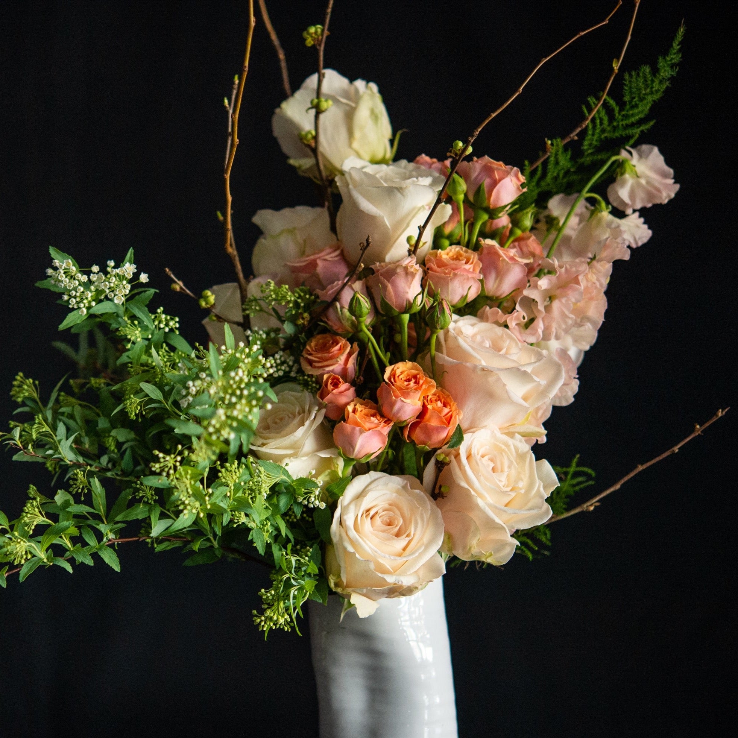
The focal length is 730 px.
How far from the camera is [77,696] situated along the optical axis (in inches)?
50.3

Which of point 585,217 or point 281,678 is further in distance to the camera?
point 281,678

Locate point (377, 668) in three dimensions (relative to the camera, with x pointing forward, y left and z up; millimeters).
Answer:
(766, -9, -316)

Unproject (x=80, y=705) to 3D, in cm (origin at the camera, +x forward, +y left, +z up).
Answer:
(127, 51, -59)

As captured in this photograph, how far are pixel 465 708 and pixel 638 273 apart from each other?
0.80 m

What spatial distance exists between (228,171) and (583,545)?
91 centimetres

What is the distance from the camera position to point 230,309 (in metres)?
0.80

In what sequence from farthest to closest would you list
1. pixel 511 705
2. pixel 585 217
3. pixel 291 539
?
1. pixel 511 705
2. pixel 585 217
3. pixel 291 539

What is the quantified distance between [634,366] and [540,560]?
370mm

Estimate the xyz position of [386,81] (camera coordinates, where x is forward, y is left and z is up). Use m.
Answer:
(1.28, -0.03, 0.51)

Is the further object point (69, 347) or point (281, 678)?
point (281, 678)

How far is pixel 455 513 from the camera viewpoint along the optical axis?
2.23 feet

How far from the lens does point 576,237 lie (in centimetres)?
81

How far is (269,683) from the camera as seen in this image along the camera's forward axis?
1.30 meters

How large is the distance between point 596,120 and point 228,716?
3.64 feet

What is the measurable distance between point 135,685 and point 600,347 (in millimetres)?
1005

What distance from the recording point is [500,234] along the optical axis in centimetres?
78

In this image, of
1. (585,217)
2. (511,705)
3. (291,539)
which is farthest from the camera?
(511,705)

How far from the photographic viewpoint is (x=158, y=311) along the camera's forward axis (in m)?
0.67

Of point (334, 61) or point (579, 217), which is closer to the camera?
point (579, 217)

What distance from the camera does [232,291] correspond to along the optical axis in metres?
0.80

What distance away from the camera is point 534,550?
1.24 meters

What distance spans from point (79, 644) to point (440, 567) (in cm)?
91
